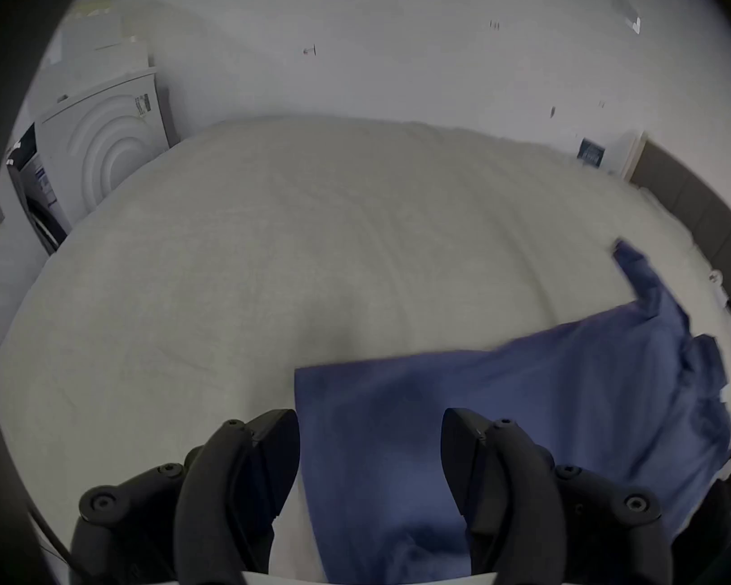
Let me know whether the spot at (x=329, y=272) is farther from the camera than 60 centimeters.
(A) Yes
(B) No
B
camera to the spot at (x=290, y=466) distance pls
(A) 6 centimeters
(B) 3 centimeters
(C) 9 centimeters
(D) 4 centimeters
C
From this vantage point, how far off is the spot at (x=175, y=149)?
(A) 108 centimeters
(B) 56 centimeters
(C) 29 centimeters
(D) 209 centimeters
B
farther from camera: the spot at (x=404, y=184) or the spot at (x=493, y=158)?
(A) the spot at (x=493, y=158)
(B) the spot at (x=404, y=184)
A
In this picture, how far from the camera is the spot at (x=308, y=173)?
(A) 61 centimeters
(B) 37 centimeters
B
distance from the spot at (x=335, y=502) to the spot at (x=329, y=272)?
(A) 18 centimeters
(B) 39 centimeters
A
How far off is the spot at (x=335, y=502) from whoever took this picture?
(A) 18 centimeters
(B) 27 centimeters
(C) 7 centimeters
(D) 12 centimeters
D
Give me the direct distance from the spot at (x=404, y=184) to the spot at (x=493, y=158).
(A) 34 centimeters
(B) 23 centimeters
A
